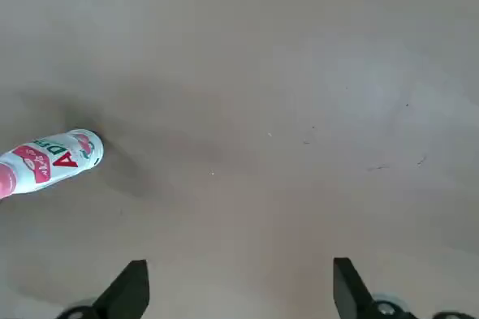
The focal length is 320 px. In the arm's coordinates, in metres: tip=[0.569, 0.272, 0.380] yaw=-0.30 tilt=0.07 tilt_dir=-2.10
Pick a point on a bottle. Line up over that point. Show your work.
Bottle: pixel (36, 165)
Spot straight below the gripper: (259, 143)
Error right in the picture ≈ -0.262 m
Error up in the picture ≈ 0.000 m
Picture right, in the arm's axes = (cos(yaw), sin(yaw)) = (cos(-0.30), sin(-0.30)) = (0.955, -0.296)
Picture up, in the arm's axes = (-sin(yaw), cos(yaw)) = (0.296, 0.955)
Move = error right * picture right + error up * picture up = -0.262 * (0.955, -0.296) + 0.000 * (0.296, 0.955) = (-0.250, 0.078) m
Target = tip + move = (0.569, 0.272) + (-0.250, 0.078) = (0.319, 0.350) m
Distance to move = sqrt((-0.250)^2 + 0.078^2) = 0.262 m
Lined up before moving (within 0.02 m)? 0.262 >= 0.02, so no
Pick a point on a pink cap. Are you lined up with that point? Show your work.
Pink cap: pixel (8, 178)
Spot straight below the gripper: (259, 143)
Error right in the picture ≈ -0.262 m
Error up in the picture ≈ -0.005 m
Picture right, in the arm's axes = (cos(yaw), sin(yaw)) = (cos(-0.30), sin(-0.30)) = (0.955, -0.296)
Picture up, in the arm's axes = (-sin(yaw), cos(yaw)) = (0.296, 0.955)
Move = error right * picture right + error up * picture up = -0.262 * (0.955, -0.296) + (-0.005) * (0.296, 0.955) = (-0.252, 0.073) m
Target = tip + move = (0.569, 0.272) + (-0.252, 0.073) = (0.317, 0.345) m
Distance to move = sqrt((-0.252)^2 + 0.073^2) = 0.262 m
Lined up (within 0.02 m)? 0.262 >= 0.02, so no
